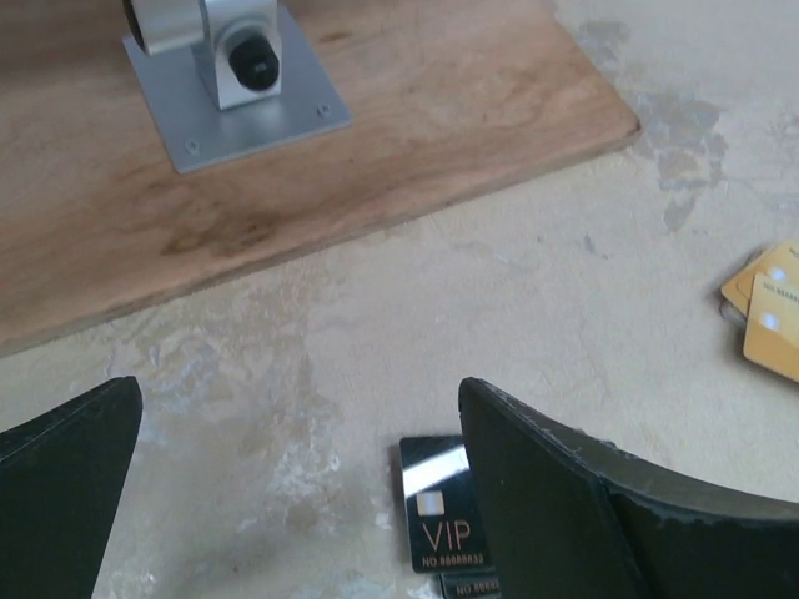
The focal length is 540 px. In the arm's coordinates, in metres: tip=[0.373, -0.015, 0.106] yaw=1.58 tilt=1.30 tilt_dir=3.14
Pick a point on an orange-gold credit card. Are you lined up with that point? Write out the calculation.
Orange-gold credit card: pixel (797, 325)
Spot straight below the gripper: (290, 455)
Offset right in the picture ≈ 0.258 m
Offset up in the picture ≈ 0.068 m
Picture right, in the arm's axes = (cos(yaw), sin(yaw)) = (cos(1.58), sin(1.58)) = (-0.009, 1.000)
Picture up, in the arm's axes = (-sin(yaw), cos(yaw)) = (-1.000, -0.009)
Move = offset right × picture right + offset up × picture up = 0.258 × (-0.009, 1.000) + 0.068 × (-1.000, -0.009) = (-0.070, 0.257) m
Target = tip + move = (0.373, -0.015) + (-0.070, 0.257) = (0.303, 0.242) m
Length of the move = √((-0.070)² + 0.257²) = 0.266 m
Lined up (within 0.02 m)? 0.266 ≥ 0.02, so no
